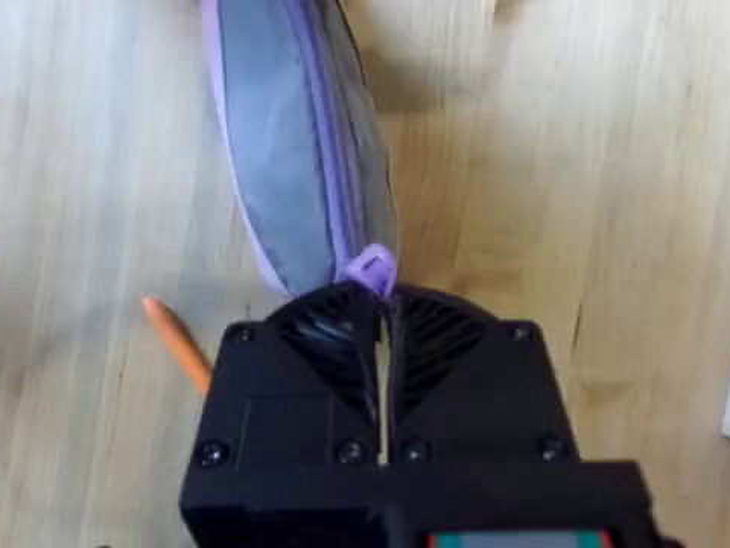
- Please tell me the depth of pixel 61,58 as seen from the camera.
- 29.9 cm
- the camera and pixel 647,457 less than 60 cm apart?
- yes
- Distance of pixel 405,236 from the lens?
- 33.9 cm
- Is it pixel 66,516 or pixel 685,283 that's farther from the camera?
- pixel 685,283
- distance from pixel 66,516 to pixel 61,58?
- 24.9 cm
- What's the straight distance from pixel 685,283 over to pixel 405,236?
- 20.1 cm
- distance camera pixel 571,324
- 36.2 cm
